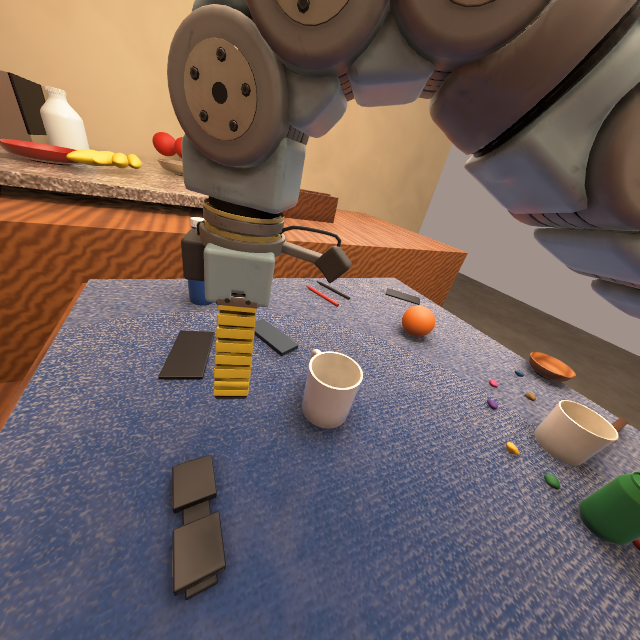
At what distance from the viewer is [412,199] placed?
3123mm

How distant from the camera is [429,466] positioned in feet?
1.262

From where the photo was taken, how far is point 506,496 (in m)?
0.367

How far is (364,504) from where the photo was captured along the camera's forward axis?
323 millimetres

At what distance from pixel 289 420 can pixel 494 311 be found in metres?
3.646

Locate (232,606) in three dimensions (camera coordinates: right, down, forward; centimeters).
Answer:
(-8.0, 26.3, 23.0)

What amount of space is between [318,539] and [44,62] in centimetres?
267.0

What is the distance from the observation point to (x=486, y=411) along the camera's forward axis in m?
0.512

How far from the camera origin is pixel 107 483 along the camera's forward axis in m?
0.291

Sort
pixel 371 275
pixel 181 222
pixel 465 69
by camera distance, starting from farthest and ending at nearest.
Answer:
pixel 371 275 → pixel 181 222 → pixel 465 69

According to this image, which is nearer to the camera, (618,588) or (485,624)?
(485,624)

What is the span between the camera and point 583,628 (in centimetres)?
26.1

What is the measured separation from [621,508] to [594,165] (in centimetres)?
44.3

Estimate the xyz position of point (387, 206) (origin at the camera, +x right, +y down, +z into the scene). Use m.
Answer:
(0.815, -1.371, 3.019)

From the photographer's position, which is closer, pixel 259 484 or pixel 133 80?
pixel 259 484

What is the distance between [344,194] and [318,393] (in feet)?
9.077

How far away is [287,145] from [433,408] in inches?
19.75

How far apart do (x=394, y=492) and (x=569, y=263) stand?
33.0 cm

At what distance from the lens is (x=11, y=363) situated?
0.789 m

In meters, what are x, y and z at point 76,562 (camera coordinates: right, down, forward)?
(-0.228, 0.227, 0.235)

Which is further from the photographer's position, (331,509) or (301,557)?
(331,509)

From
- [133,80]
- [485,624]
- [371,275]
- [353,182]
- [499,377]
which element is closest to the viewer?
[485,624]

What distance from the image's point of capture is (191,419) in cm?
37.7
